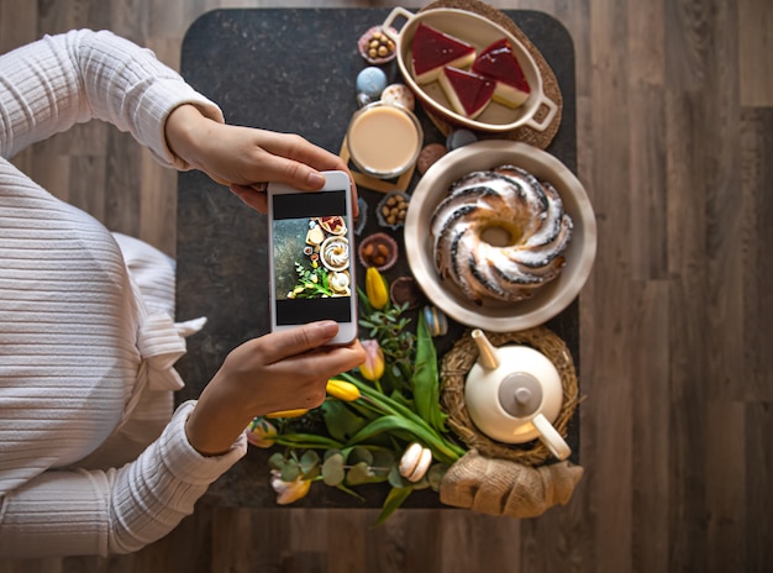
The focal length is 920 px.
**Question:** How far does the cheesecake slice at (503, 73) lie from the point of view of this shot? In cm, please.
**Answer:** It's about 143 cm away.

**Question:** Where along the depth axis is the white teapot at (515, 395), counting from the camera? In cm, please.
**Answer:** Close to 131 cm.

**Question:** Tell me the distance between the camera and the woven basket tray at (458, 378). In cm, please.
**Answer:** I'd estimate 141 cm.

